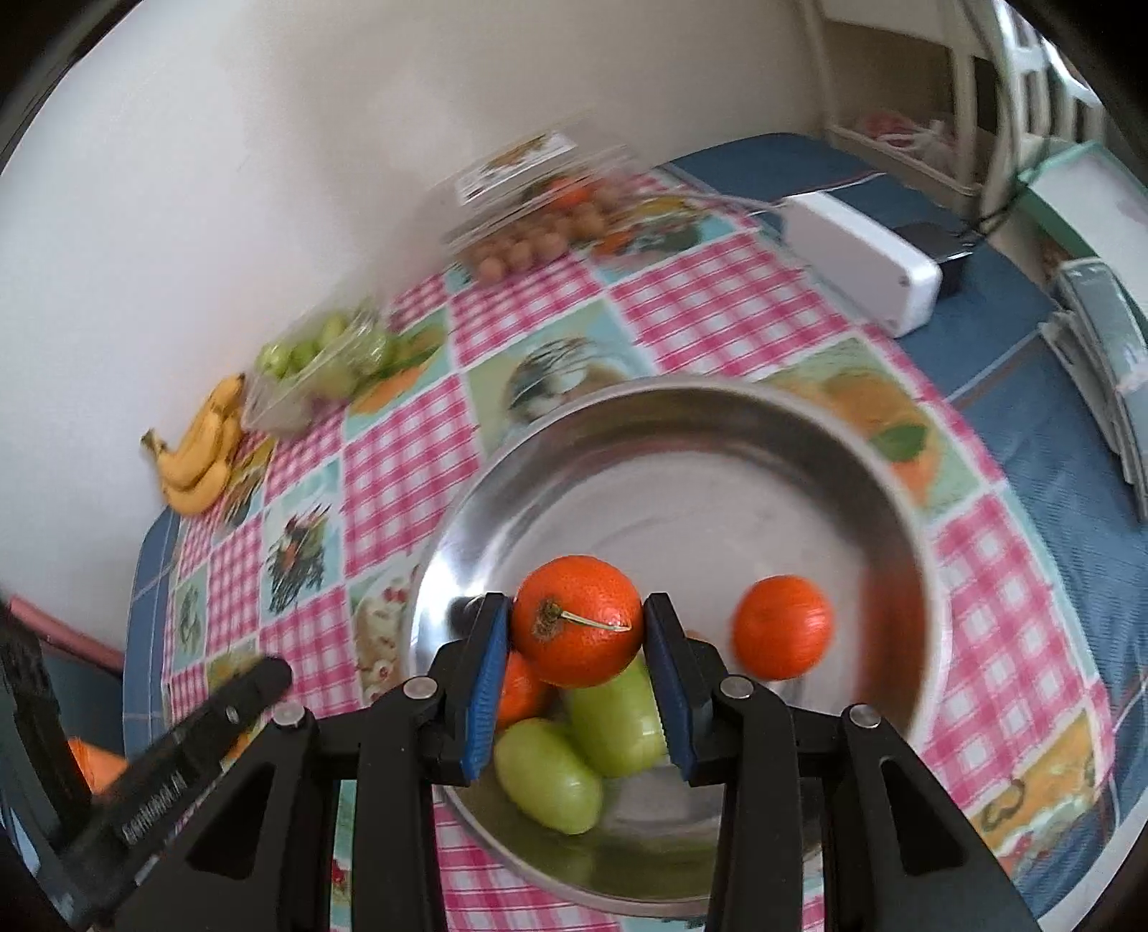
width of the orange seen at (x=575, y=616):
0.034 meters.
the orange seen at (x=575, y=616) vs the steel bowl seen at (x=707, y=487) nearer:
The orange.
